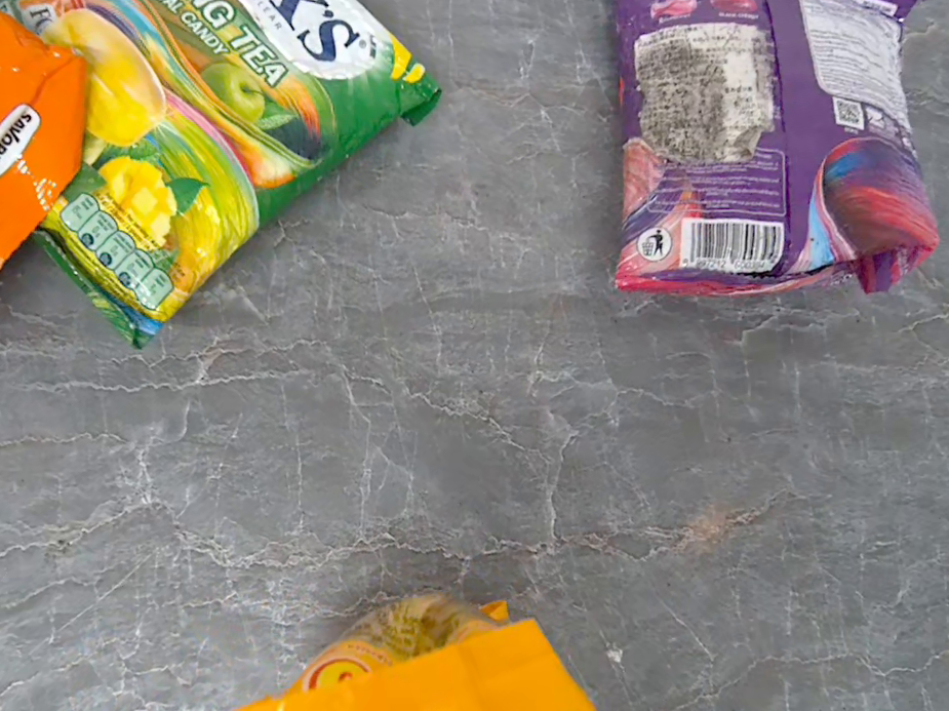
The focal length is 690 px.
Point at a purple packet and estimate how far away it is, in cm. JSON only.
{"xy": [774, 195], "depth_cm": 25.1}
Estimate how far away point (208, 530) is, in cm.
24.3
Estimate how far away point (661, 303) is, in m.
0.28
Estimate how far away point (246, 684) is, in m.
0.24
